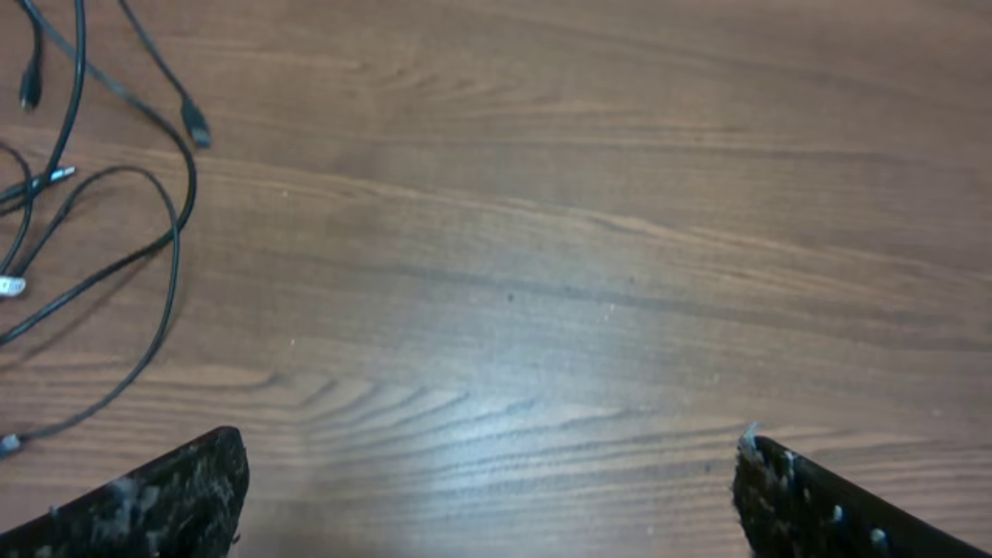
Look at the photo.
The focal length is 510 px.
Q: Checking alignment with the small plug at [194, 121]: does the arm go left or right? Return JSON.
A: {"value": "left"}
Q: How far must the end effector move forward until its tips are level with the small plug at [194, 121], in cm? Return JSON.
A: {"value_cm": 34.0}
